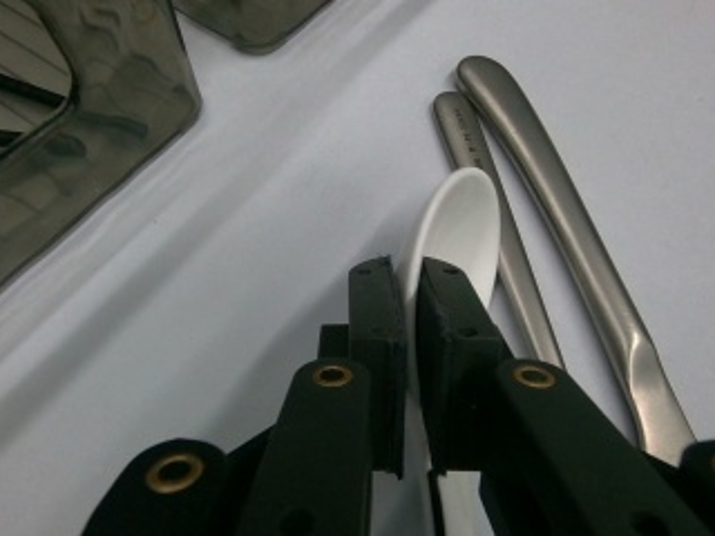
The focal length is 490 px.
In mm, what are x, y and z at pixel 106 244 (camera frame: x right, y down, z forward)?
(-70, -7, 134)

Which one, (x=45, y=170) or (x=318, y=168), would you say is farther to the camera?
(x=318, y=168)

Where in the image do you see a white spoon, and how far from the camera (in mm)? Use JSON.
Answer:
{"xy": [461, 224], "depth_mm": 118}

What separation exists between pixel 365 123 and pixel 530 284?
72 millimetres

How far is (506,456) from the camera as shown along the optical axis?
66 mm

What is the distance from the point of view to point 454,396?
76 millimetres

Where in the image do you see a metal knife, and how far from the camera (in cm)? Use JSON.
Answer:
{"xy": [568, 224], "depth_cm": 13.6}

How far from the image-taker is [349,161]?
5.88 inches

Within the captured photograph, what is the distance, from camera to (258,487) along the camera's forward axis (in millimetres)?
51

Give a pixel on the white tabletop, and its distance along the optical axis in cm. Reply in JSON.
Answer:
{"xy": [222, 336], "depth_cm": 12.4}

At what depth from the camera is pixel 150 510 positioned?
5.0 cm

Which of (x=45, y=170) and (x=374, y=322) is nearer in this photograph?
(x=374, y=322)

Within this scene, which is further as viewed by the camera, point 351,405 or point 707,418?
point 707,418

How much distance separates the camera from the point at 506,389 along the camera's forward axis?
67 millimetres

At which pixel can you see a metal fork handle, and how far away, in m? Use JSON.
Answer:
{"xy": [468, 135], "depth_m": 0.149}

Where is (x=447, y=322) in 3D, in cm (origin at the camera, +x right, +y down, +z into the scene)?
(1.5, 0.9, 7.9)

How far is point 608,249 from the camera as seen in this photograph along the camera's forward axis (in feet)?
0.456

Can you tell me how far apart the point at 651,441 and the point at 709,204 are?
3.12 inches

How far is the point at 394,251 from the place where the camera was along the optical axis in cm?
13.6

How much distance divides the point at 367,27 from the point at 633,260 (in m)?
0.120

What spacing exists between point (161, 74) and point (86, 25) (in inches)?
1.04
